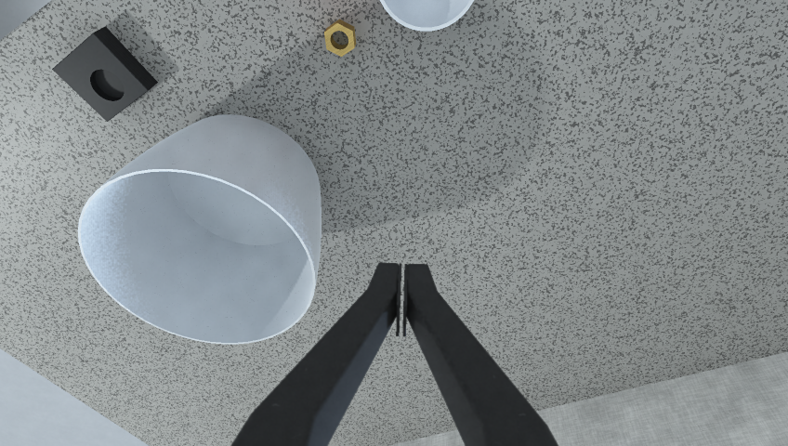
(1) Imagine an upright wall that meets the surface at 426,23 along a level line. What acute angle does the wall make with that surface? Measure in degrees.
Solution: 18
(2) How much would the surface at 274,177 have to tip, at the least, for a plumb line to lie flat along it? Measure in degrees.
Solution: 6
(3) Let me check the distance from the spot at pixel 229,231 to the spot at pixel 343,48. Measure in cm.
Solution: 27
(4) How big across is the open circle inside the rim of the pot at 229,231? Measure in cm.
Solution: 20
